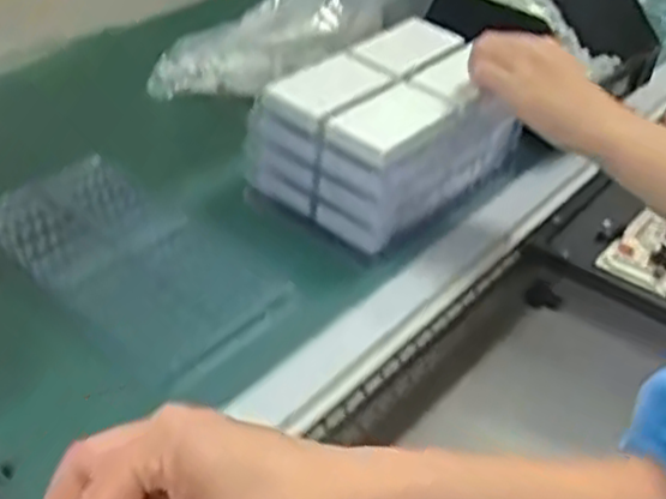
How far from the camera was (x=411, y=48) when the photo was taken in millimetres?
712

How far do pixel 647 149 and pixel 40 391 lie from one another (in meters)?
0.399

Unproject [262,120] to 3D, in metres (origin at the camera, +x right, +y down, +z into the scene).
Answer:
(-0.052, -0.095, 0.648)

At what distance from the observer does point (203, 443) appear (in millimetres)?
327

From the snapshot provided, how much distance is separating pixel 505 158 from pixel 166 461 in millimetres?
472

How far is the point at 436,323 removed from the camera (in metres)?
0.604

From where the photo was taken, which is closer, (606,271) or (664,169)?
(664,169)

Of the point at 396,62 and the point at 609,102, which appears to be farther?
the point at 396,62

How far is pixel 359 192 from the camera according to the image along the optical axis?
24.00 inches

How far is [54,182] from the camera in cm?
64.8

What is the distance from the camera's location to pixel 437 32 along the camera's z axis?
2.393ft

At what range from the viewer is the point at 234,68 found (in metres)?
0.812

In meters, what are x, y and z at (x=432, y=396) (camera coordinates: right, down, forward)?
(0.071, 0.105, 0.632)

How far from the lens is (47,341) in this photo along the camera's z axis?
54.7 centimetres

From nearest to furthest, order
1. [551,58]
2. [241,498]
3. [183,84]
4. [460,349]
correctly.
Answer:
[241,498] < [551,58] < [460,349] < [183,84]

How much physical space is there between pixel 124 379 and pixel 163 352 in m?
0.031

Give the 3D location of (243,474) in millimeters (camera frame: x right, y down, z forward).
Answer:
(-33, 82, 321)

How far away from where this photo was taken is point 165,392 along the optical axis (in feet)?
1.758

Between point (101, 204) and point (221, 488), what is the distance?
360mm

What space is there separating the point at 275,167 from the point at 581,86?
8.82 inches

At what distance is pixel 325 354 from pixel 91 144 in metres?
0.323

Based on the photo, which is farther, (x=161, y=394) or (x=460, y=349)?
(x=460, y=349)

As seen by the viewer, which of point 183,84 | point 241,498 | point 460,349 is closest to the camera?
point 241,498
